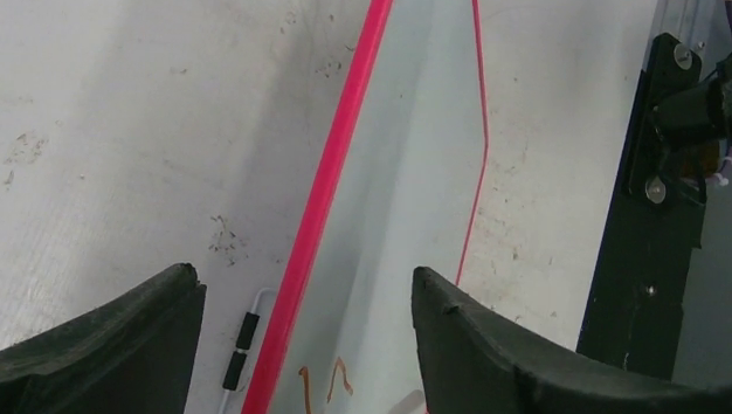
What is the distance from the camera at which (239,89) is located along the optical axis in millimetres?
377

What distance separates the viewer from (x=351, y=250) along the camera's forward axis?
0.547 feet

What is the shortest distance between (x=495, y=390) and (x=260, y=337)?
31.2cm

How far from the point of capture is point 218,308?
1.159 feet

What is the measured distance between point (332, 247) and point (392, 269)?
72 mm

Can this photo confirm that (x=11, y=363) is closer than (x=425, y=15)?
Yes

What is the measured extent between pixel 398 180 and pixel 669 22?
558 millimetres

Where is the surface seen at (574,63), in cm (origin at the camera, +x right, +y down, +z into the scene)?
(21.0, -14.5, 53.4)

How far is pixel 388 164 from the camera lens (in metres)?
0.189

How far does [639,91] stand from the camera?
575 mm

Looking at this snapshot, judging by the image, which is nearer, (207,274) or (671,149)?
(207,274)

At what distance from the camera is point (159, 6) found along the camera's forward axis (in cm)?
35.6

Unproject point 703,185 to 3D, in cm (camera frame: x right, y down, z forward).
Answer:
(37.5, -2.4, 59.7)

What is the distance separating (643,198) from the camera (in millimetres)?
551

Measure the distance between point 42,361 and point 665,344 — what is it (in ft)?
2.002

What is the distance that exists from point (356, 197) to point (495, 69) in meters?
0.369

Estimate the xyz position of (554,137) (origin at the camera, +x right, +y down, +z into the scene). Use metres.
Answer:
(0.183, -0.068, 0.513)

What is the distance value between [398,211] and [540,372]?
139 millimetres

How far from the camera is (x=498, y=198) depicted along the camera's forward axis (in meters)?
0.474

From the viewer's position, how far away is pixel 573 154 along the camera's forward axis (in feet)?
1.708

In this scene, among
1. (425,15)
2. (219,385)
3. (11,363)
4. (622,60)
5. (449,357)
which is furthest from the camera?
(622,60)

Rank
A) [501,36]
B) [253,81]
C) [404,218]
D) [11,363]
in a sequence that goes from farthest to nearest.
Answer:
[501,36]
[253,81]
[404,218]
[11,363]

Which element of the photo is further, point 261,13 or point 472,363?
point 261,13
